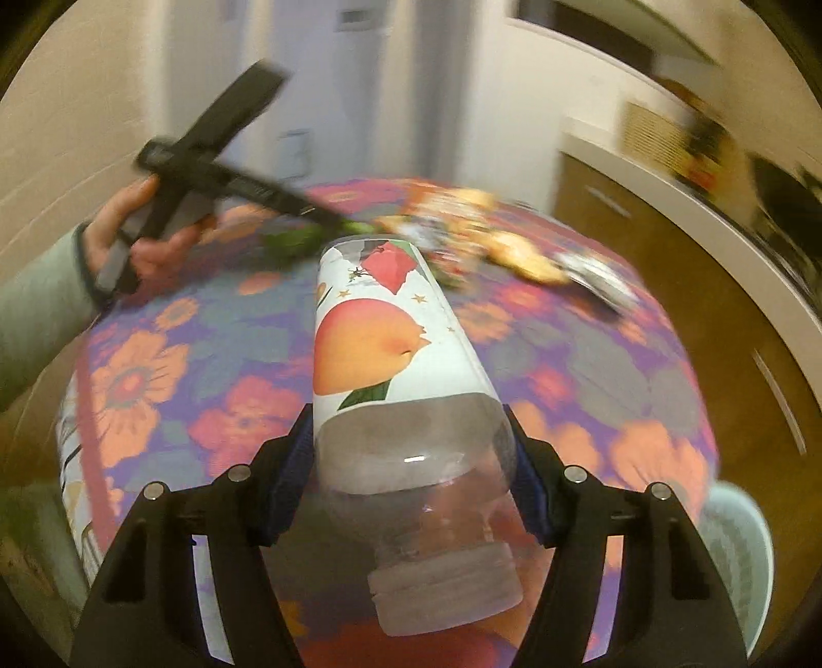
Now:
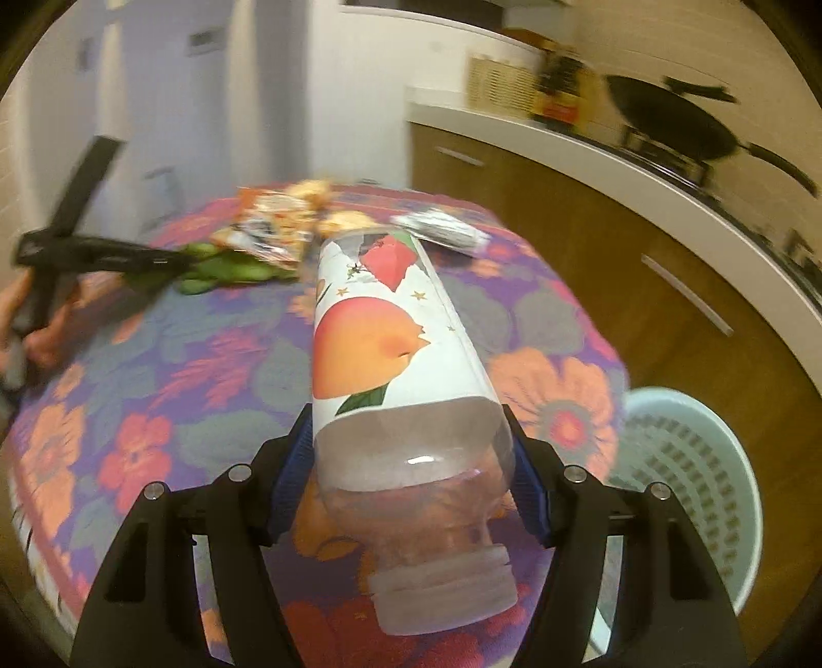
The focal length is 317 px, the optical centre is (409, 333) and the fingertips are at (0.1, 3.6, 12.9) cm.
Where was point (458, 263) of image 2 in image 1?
[608, 319]
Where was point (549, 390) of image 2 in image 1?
[665, 468]
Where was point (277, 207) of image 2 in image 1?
[449, 210]
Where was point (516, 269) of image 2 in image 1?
[655, 339]
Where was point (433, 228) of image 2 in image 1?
[595, 278]
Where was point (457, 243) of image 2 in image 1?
[612, 299]
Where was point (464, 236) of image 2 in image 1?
[619, 292]
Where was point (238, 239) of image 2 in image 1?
[409, 231]
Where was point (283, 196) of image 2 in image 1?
[454, 200]
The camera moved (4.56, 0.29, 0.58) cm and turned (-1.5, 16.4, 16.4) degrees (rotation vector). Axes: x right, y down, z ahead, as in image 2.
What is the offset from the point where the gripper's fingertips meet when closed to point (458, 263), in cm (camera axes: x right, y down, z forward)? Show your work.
In image 1: (608, 319)
Lens distortion: too large to triangulate
Depth by eye ~ 25.9 cm
Right of the camera ~ 4.1 cm
Down from the camera ~ -5.9 cm
From the fingertips = (right, down, depth) - fingertips = (4.1, -5.9, 25.9) - (0.1, 3.6, 12.9) = (4.0, -9.5, 13.0) cm
Would closing now pinch that exact spot? no
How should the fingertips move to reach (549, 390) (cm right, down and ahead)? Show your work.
In image 1: (665, 468)
Lens distortion: too large to triangulate
Depth by eye ~ 16.7 cm
Right of the camera ~ 8.0 cm
Down from the camera ~ 3.3 cm
From the fingertips = (right, down, depth) - fingertips = (8.0, 3.3, 16.7) - (0.1, 3.6, 12.9) = (7.9, -0.3, 3.8) cm
Would closing now pinch that exact spot? no
